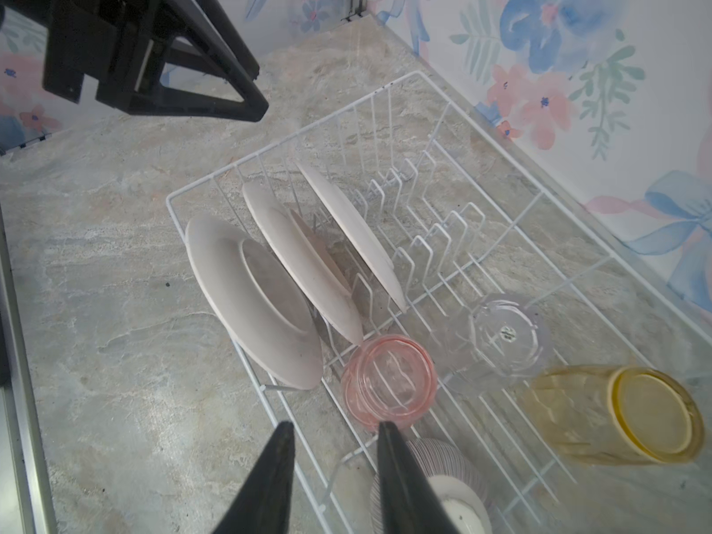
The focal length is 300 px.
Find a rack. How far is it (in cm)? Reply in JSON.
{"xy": [461, 212], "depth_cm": 42.4}
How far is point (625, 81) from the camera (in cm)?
35.5
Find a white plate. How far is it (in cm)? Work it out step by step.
Position in the image: (253, 295)
Endpoints: (194, 216), (318, 383)
Size in pixels = √((318 - 194)² + (383 - 216)²) = 208 px
Real size ≈ 16.4 cm
Distance = focal length · real size / size in pixels = 300 · 16.4 / 208 = 23.7 cm
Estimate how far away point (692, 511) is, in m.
0.29
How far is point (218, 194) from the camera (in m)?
0.44
